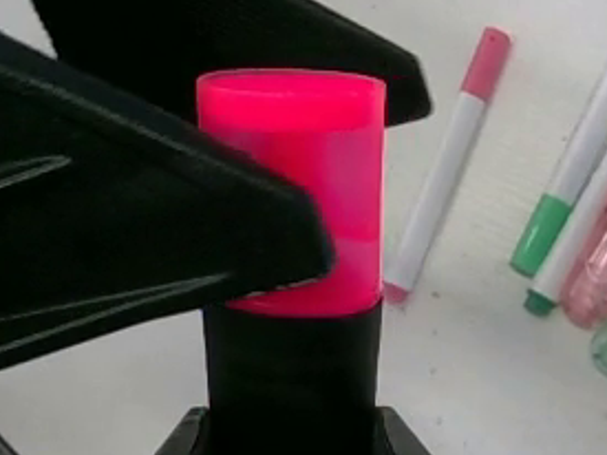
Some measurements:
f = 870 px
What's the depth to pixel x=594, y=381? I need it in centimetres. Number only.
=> 31.6
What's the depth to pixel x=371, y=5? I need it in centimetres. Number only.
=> 41.7
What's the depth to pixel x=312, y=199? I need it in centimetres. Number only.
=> 11.1
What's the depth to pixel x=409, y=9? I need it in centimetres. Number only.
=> 40.5
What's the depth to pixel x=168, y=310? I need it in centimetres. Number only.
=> 11.7
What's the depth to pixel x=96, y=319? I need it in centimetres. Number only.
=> 11.8
